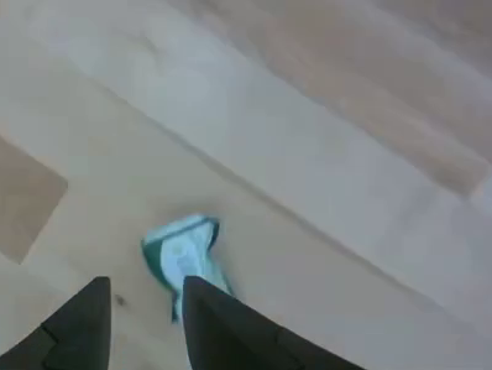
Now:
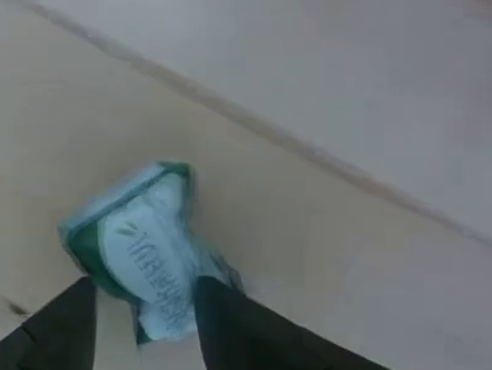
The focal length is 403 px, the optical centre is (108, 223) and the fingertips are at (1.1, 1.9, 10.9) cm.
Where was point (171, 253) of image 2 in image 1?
[199, 266]
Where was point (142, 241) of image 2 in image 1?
[185, 257]
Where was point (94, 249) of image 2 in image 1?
[157, 258]
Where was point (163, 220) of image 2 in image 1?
[198, 247]
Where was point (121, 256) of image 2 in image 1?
[171, 264]
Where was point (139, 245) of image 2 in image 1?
[182, 258]
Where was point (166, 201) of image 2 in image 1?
[202, 236]
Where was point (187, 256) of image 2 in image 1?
[207, 269]
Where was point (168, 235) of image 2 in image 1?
[199, 256]
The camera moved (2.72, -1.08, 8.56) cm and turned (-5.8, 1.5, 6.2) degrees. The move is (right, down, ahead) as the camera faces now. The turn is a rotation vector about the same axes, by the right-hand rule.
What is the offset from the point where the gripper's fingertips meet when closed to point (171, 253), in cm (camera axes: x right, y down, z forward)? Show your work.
Same point in image 1: (199, 266)
Lens distortion: small
Corrected for the turn = (199, 266) rotated by (5.8, -1.5, -6.2) degrees = (189, 216)
Parallax in y = 216 - 253 = -37 px
Pixels from centre = 216 - 223 = -7 px
Depth = (focal length * move down - pixels from centre * move ahead) / parallax = (403 * (-1.08) - (-7) * 8.56) / (-37) = (-435.24 - (-59.92)) / (-37) = -375.32 / (-37) = 10.1 cm
Right of the camera = (x - centre x) * depth / focal length = (171 - 108) * 10.1 / 403 = 1.6 cm
Down from the camera = (y - centre y) * depth / focal length = (253 - 223) * 10.1 / 403 = 0.8 cm
From the fingertips = (right, down, depth) - fingertips = (1.6, 0.8, 10.1) - (1.1, 1.9, 10.9) = (0.5, -1.1, -0.8) cm
If I closed now, would that point be between the fingertips? maybe
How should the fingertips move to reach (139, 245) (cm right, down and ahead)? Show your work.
Same point in image 1: (182, 258)
Lens distortion: small
Corrected for the turn = (182, 258) rotated by (5.8, -1.5, -6.2) degrees = (172, 210)
Parallax in y = 210 - 245 = -35 px
Pixels from centre = 210 - 223 = -13 px
Depth = (focal length * move down - pixels from centre * move ahead) / parallax = (403 * (-1.08) - (-13) * 8.56) / (-35) = (-435.24 - (-111.28)) / (-35) = -323.96 / (-35) = 9.3 cm
Right of the camera = (x - centre x) * depth / focal length = (139 - 108) * 9.3 / 403 = 0.7 cm
Down from the camera = (y - centre y) * depth / focal length = (245 - 223) * 9.3 / 403 = 0.5 cm
From the fingertips = (right, down, depth) - fingertips = (0.7, 0.5, 9.3) - (1.1, 1.9, 10.9) = (-0.4, -1.4, -1.6) cm
If I closed now, would that point be between the fingertips? no
